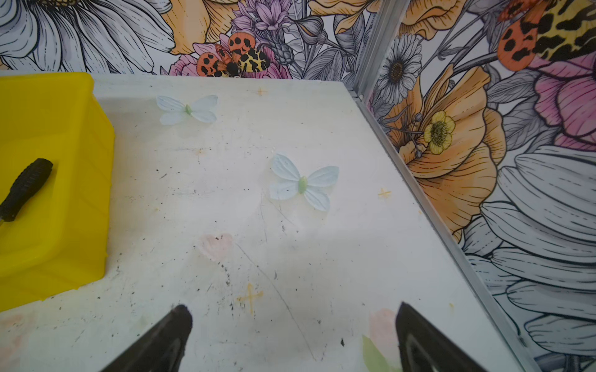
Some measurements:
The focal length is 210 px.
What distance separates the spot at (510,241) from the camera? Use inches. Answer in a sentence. The spot at (510,241) sits 10.6 in from the camera.
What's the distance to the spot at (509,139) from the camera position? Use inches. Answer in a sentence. The spot at (509,139) sits 10.3 in from the camera.
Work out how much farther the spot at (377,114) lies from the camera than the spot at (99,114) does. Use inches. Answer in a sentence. The distance from the camera to the spot at (377,114) minus the distance to the spot at (99,114) comes out to 9.4 in.
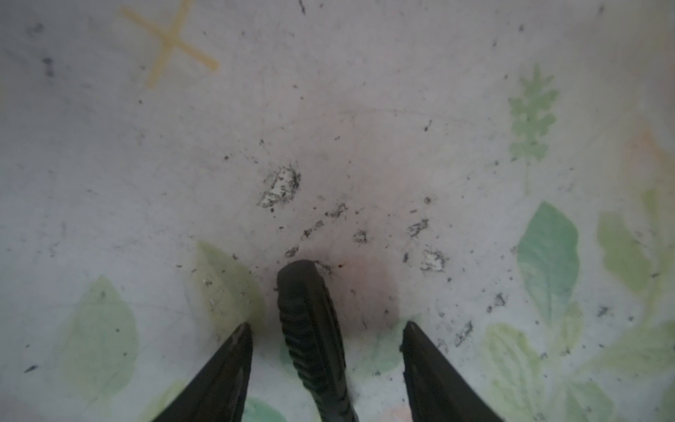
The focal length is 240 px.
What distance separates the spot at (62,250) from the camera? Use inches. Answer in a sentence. The spot at (62,250) sits 3.4 in from the camera.
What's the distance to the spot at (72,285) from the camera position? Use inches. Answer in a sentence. The spot at (72,285) sits 3.5 in from the camera.
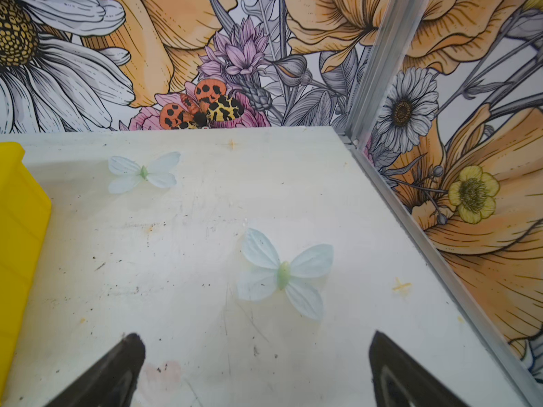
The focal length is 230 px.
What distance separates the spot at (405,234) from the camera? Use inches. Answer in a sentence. The spot at (405,234) sits 11.7 in from the camera.
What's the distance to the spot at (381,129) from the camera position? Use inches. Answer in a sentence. The spot at (381,129) sits 17.5 in from the camera.
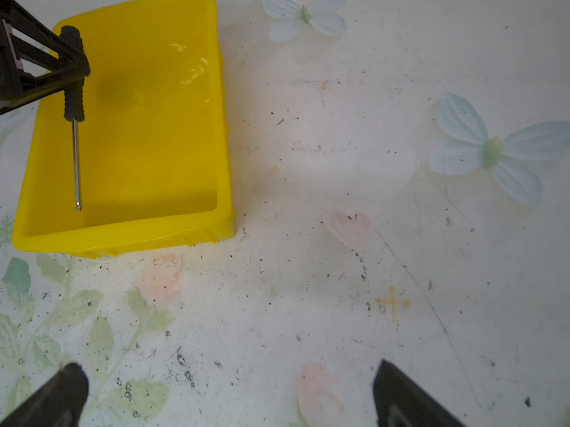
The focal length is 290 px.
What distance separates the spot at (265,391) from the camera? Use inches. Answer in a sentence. The spot at (265,391) sits 9.2 in from the camera.
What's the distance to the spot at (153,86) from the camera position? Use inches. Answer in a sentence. The spot at (153,86) sits 12.9 in from the camera.
